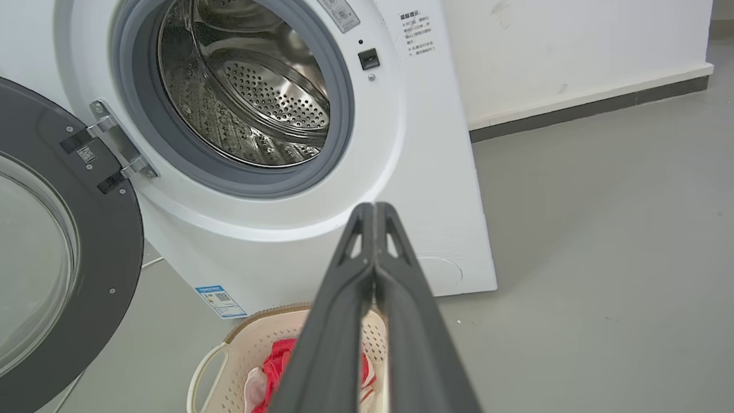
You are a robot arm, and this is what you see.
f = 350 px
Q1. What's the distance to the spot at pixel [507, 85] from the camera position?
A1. 38.1 inches or so.

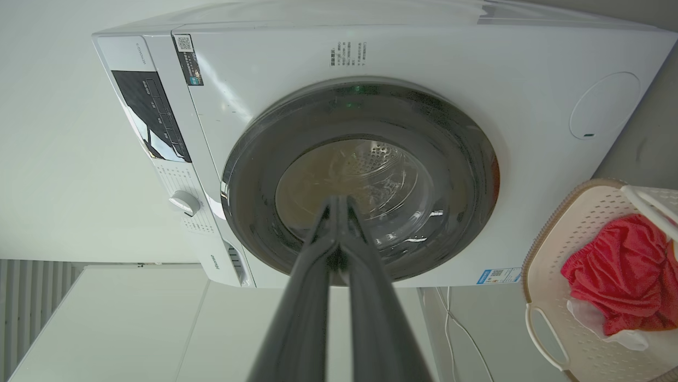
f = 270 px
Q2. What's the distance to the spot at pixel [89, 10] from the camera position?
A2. 30.6 inches or so.

